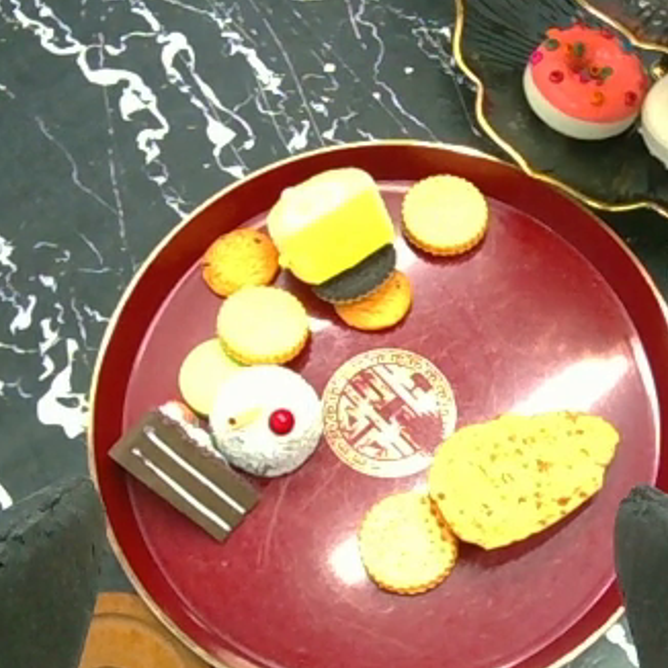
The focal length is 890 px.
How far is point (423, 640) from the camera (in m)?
0.424
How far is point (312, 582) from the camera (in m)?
0.436
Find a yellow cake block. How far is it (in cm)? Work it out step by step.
Location: (328, 224)
Edges: (279, 249), (381, 197)
Size in the image = √((381 - 279)² + (249 - 197)²) = 114 px
Real size ≈ 5.9 cm
Distance = focal length · real size / size in the image = 890 · 5.9 / 114 = 46.1 cm
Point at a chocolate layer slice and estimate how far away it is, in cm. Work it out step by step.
Location: (158, 451)
Edges: (132, 429), (244, 516)
Size in the image = √((244 - 132)² + (516 - 429)²) = 142 px
Real size ≈ 7.0 cm
Distance = focal length · real size / size in the image = 890 · 7.0 / 142 = 43.9 cm
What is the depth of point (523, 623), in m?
0.424
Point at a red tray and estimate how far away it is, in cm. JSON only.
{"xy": [539, 328], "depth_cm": 47.6}
